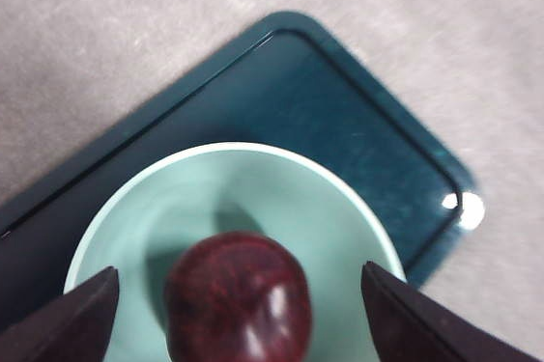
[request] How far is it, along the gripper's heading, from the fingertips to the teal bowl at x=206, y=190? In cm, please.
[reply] About 8.5 cm.
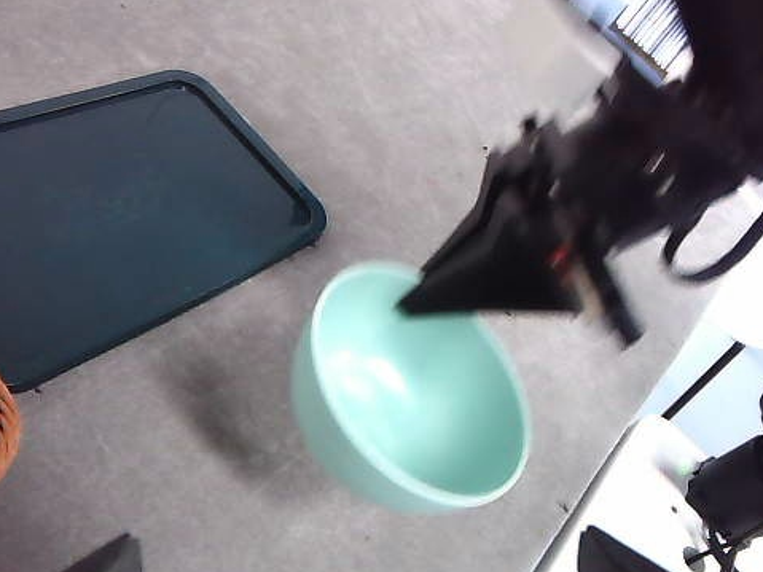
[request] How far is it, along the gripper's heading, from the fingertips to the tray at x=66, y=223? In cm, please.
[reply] About 32.0 cm.
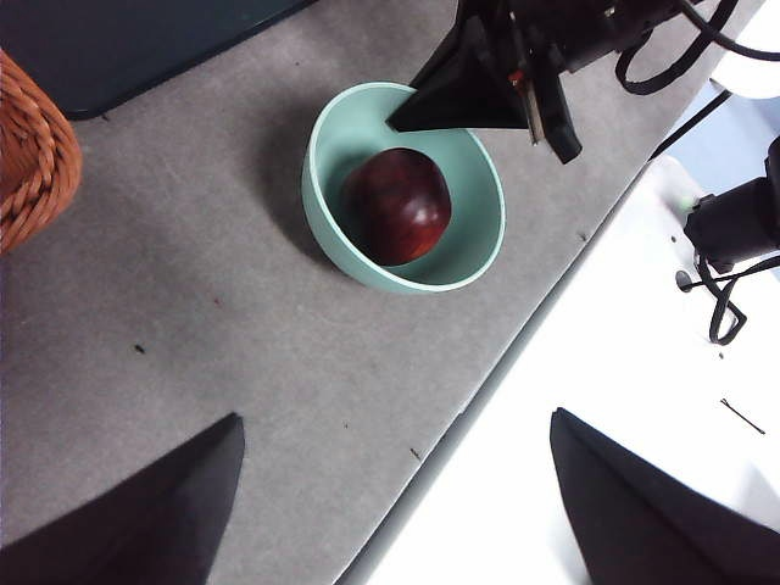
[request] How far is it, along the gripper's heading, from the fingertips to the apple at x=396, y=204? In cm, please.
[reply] About 18.0 cm.
